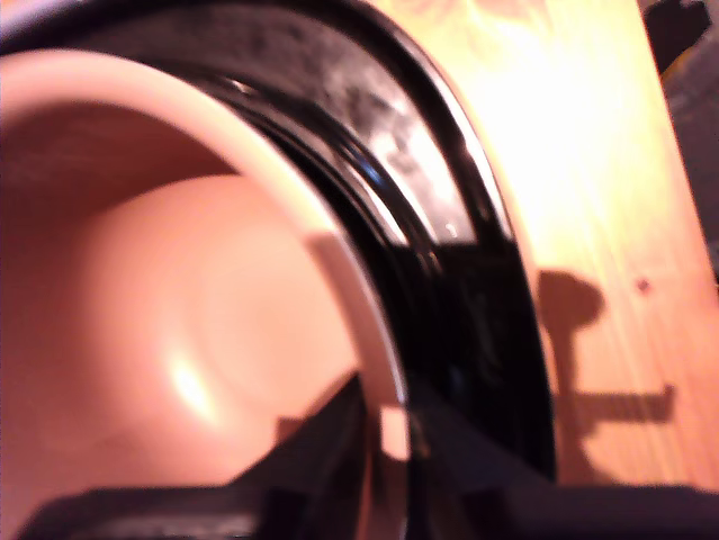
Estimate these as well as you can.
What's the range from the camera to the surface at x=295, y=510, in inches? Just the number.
2.8
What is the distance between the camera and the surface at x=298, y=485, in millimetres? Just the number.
79
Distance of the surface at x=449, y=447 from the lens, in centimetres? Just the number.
9.0
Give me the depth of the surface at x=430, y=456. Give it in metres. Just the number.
0.094
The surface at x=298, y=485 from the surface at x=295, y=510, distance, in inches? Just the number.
0.4
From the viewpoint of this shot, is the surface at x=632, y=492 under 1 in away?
No
